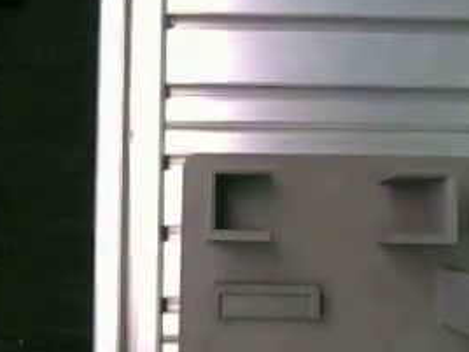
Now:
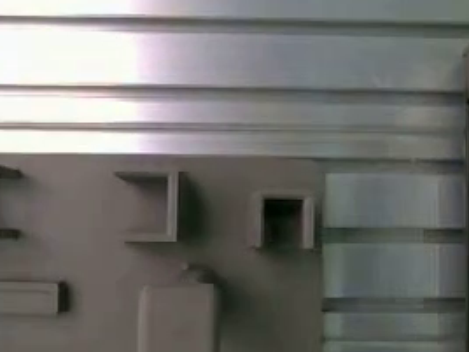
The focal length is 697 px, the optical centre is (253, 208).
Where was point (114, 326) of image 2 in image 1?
[367, 329]
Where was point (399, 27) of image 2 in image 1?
out of view
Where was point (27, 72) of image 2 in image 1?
[272, 73]
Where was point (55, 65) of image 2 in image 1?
[300, 66]
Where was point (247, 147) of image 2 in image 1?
out of view
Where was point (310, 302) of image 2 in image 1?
out of view
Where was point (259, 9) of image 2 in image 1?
out of view
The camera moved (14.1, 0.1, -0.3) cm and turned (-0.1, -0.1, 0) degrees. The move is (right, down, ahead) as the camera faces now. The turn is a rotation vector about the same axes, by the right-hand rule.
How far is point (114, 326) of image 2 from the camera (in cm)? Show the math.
In image 1: (367, 329)
Lens distortion: small
Corrected for the turn = (367, 329) rotated by (0.1, 0.1, 0) degrees = (368, 328)
Disparity in x = 368 − 114 = 254 px
Pixels from centre = 368 − 253 = 115 px
Depth = (focal length × move right − pixels from centre × move ahead) / disparity = (697 × 14.1 − 115 × (-0.3)) / 254 = (9827.7 − (-34.5)) / 254 = 9862.2 / 254 = 38.8 cm
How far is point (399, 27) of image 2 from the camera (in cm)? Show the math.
In image 1: out of view, so can't triangulate
Depth ≈ 40.2 cm
